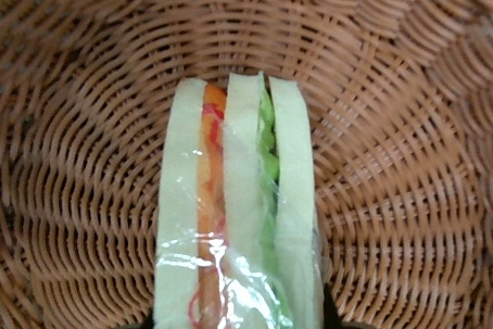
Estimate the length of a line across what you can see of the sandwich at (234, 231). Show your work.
True span ≈ 5.0 cm
Opposite edges: (157, 231), (317, 231)
Span in pixels = 317 - 157 = 160 px
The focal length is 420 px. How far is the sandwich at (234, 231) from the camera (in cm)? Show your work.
Depth = focal length · true span / span in pixels = 420 · 5.0 / 160 = 13.1 cm
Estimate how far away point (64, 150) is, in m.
0.19
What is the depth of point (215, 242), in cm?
12.9
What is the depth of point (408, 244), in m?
0.19
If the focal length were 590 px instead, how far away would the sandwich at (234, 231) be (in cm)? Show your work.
Depth = focal length · true span / span in pixels = 590 · 5.0 / 160 = 18.4 cm
